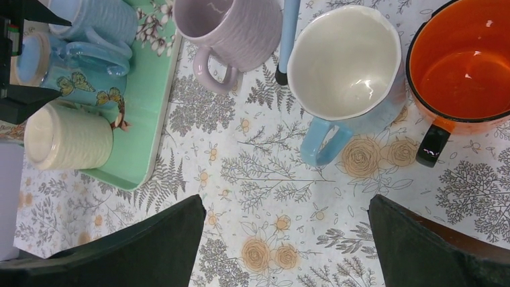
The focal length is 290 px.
(1) With pixel columns counted from the left edge, is the centre column minus the tray at <125, 172>'s column positive or negative?
Solution: positive
(2) If this shot were printed on clear film and looked at from the front, would the light blue mug at <78, 68> appear on the right or left of the lavender mug at <231, 27>?
Solution: left
(3) If the light blue mug at <78, 68> were spun around to face directly away from the lavender mug at <231, 27>, which side of the picture would it be facing, left or right?
Solution: left
(4) If I pad the canvas so the tray at <125, 172> ends up centred, which side needs no padding, right or left?
Solution: right
